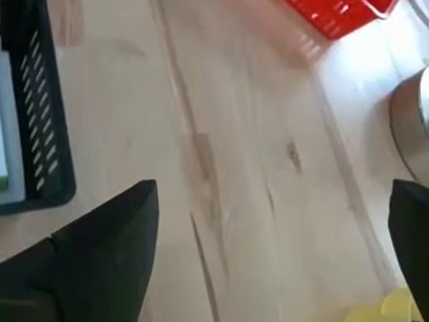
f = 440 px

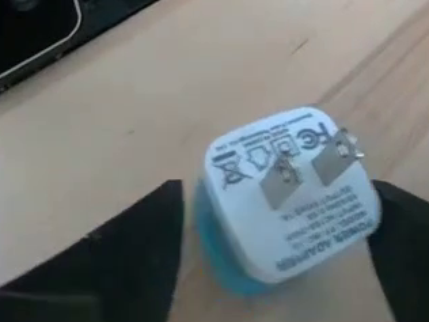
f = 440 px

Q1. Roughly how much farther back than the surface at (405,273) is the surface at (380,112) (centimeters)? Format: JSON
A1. {"answer_cm": 6.3}

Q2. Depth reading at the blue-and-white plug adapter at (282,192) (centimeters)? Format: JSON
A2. {"answer_cm": 9.2}

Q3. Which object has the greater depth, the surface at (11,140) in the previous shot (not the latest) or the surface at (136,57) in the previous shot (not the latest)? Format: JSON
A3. {"answer": "surface at (136,57) in the previous shot (not the latest)"}

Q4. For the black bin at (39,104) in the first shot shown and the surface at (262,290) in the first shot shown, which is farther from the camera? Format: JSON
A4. {"answer": "surface at (262,290) in the first shot shown"}

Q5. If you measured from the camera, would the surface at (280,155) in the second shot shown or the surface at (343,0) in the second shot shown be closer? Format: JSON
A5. {"answer": "surface at (280,155) in the second shot shown"}

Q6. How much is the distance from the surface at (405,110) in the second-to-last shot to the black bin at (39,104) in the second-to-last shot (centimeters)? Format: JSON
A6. {"answer_cm": 27.0}

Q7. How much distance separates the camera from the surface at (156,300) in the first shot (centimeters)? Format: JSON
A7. {"answer_cm": 24.3}

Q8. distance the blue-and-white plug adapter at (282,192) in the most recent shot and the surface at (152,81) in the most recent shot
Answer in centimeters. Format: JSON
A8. {"answer_cm": 6.9}

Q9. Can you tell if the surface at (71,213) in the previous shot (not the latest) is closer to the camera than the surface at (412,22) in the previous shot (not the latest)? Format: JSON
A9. {"answer": true}

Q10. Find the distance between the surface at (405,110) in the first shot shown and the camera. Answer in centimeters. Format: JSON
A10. {"answer_cm": 34.6}

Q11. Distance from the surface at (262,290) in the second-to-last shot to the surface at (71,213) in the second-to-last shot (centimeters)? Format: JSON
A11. {"answer_cm": 11.8}

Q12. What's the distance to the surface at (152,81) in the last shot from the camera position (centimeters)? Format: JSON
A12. {"answer_cm": 14.3}

